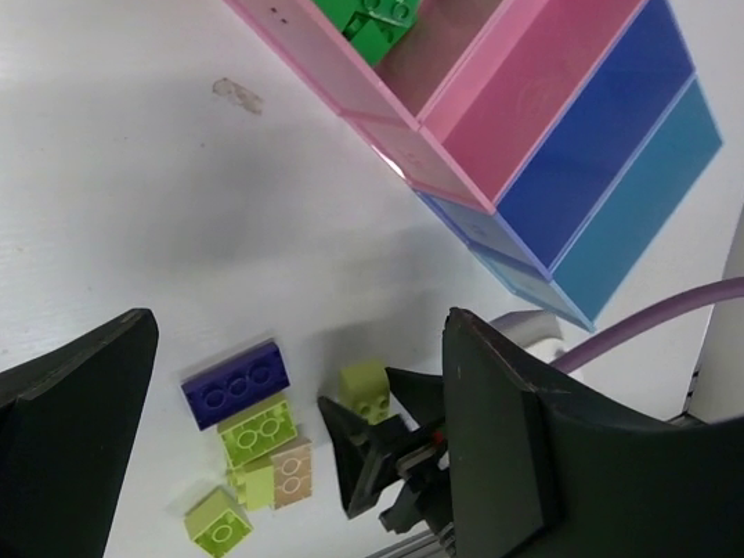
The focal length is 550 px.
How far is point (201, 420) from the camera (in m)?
0.333
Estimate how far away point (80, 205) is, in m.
0.271
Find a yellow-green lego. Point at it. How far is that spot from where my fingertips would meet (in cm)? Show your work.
Where the fingertips would meet: pixel (279, 325), depth ≈ 14.9 cm
Yellow-green lego: pixel (216, 525), depth ≈ 35.4 cm
Ahead = object depth − fingertip depth = 35.4 − 14.9 = 20.5 cm
Right of the fingertips ≈ -5.0 cm
Down from the fingertips ≈ 15.4 cm
Total distance = √(ahead² + right² + down²) = √(20.5² + (-5.0)² + 15.4²) = 26.1 cm
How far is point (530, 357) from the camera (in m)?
0.104
